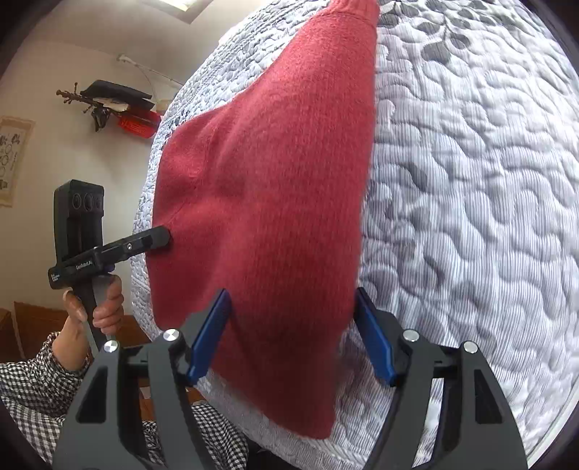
Depth-wise, of the spot at pixel (x=321, y=151) and the spot at pixel (x=385, y=97), the nearer is the spot at pixel (x=321, y=151).
In this image, the depth of the spot at pixel (x=388, y=243) is roughly four inches.
The real-world distance between the spot at pixel (x=349, y=402) and the spot at pixel (x=385, y=97) is approximately eight inches.
The direct distance between the spot at pixel (x=321, y=151) and the spot at pixel (x=434, y=135) works out to three inches.
Relative to the camera, the spot at pixel (x=256, y=388) sits at a depth of five inches.
The distance separating the spot at pixel (x=388, y=243) and the spot at pixel (x=256, y=388) is roughly five inches.
Of the spot at pixel (x=434, y=135) and the spot at pixel (x=349, y=402), the lower depth value goes to the spot at pixel (x=434, y=135).
